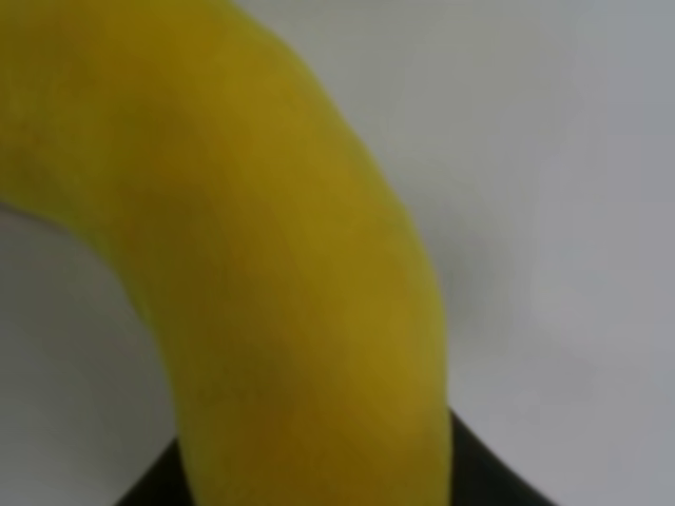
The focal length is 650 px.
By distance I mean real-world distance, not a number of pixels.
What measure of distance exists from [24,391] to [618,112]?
0.172m

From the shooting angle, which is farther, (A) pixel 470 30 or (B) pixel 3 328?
(A) pixel 470 30

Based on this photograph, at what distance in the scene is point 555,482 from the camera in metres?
0.169

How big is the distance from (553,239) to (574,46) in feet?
0.183

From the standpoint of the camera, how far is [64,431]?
15.7 centimetres

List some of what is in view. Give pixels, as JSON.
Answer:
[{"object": "banana", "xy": [263, 265]}]

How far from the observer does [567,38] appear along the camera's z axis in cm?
18.4

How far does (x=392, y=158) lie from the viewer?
173 mm

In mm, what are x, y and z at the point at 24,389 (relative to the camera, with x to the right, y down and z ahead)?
(-77, 30, 157)

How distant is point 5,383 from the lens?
0.157 m

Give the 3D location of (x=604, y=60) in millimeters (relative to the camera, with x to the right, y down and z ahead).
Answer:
(74, -58, 184)

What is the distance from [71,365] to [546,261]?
125mm

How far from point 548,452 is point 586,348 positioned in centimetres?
2.9

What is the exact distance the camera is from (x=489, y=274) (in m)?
0.173

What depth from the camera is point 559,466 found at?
169mm

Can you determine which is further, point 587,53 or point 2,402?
point 587,53

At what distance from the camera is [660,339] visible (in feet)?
0.580
